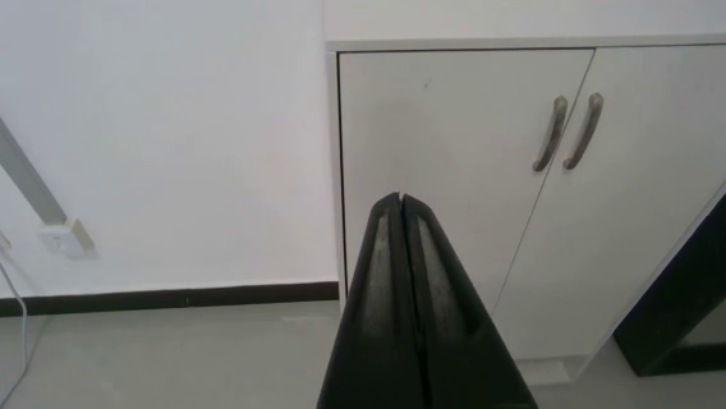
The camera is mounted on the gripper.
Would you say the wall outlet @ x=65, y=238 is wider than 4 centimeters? Yep.
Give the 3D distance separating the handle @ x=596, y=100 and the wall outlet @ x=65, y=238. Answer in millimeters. 1007 millimeters.
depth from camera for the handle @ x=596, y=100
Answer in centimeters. 44.8 centimeters.
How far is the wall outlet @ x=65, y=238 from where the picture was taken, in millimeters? 892 millimeters.
